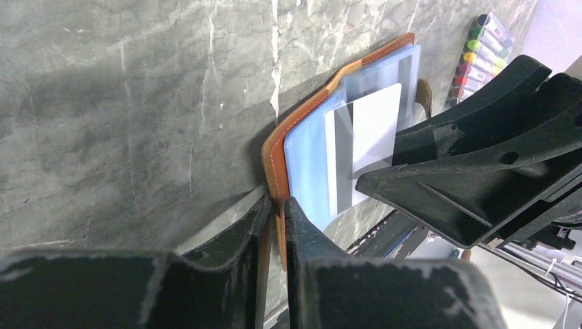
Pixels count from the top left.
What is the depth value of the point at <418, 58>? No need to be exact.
About 22 cm
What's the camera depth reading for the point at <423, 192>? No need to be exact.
About 18 cm
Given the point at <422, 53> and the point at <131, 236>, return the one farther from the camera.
The point at <422, 53>
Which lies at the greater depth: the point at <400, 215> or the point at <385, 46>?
The point at <400, 215>
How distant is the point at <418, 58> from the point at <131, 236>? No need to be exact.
About 21 cm
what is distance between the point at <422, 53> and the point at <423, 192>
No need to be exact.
About 13 cm
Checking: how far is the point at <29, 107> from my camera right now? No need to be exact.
About 8 cm
